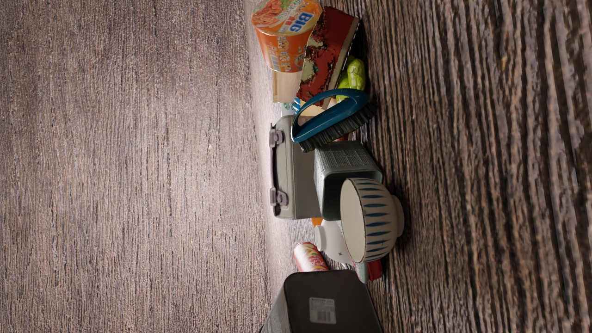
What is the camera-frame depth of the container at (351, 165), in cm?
67.9
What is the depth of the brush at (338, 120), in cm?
64.8
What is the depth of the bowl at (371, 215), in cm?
58.3
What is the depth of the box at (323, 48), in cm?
71.2
